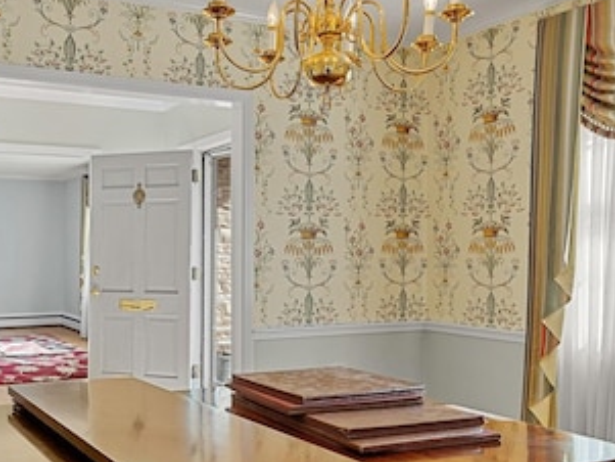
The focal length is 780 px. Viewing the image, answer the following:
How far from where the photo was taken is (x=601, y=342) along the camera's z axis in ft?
12.0

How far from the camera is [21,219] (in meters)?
10.7

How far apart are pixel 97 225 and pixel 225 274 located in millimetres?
1032

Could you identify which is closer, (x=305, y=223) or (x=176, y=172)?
(x=305, y=223)

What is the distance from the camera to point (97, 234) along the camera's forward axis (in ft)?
18.5

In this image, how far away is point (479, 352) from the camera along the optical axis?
14.1 feet

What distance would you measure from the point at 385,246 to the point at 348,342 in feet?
1.94

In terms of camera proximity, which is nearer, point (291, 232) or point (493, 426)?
point (493, 426)

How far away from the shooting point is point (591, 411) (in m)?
3.68

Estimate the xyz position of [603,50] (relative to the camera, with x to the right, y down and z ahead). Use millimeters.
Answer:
(1261, -778, 3601)

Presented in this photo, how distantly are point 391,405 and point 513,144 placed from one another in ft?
8.83

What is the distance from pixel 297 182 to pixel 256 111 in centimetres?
44

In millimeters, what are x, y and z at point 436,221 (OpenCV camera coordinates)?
(723, -48, 4617)

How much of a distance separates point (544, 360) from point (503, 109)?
1.31 metres

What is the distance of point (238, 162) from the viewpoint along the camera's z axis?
402 centimetres

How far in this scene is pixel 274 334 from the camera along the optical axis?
162 inches

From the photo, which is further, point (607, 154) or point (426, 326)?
point (426, 326)

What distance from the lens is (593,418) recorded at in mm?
3661

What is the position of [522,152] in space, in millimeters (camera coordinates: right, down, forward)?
(1052, -388, 4078)

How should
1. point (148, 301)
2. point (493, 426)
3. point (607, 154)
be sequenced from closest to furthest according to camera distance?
point (493, 426)
point (607, 154)
point (148, 301)

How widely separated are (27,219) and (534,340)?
8625 mm

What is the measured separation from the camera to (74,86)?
11.7ft

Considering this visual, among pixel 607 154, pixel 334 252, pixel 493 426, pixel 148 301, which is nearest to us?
pixel 493 426
